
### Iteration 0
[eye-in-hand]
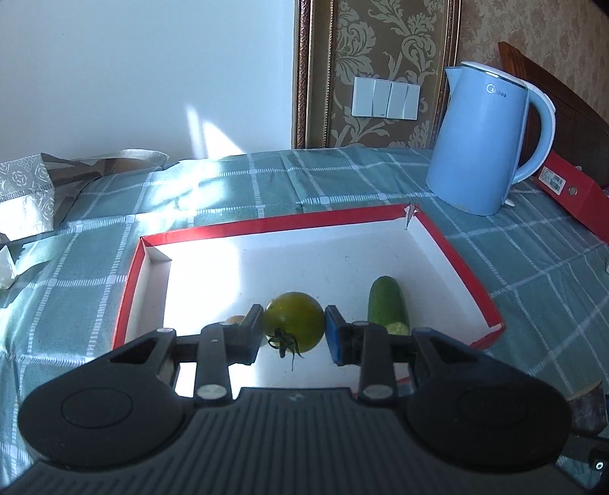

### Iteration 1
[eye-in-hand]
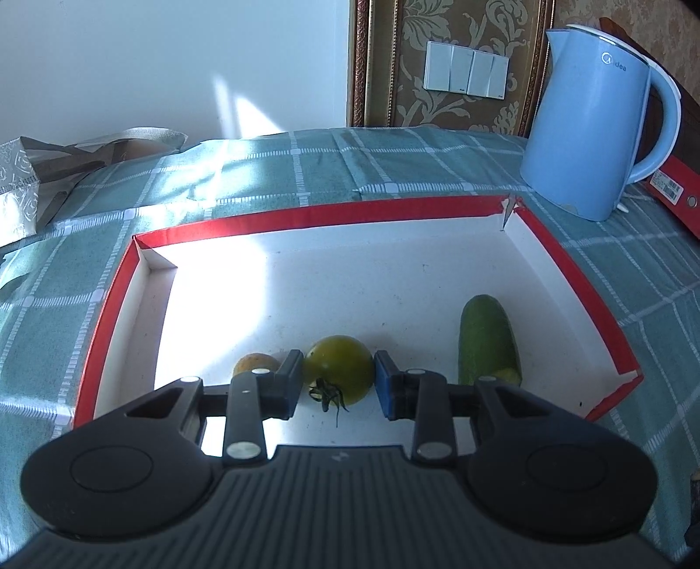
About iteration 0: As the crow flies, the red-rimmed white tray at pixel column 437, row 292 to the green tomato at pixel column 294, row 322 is 19.1 centimeters.
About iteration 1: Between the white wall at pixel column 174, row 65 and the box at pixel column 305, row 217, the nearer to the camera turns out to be the box.
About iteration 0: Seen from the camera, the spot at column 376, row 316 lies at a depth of 20.7 centimeters.
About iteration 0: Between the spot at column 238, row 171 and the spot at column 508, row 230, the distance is 44.5 centimeters.
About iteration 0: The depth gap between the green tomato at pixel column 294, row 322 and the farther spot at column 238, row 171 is 30.6 centimeters.
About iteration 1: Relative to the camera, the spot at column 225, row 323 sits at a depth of 19.2 centimeters.
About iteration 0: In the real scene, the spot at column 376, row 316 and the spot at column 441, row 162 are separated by 31.1 centimeters, point to point.
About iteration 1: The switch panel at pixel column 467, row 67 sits 44.4 centimeters from the camera.
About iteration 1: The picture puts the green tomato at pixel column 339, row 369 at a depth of 13.5 centimeters.
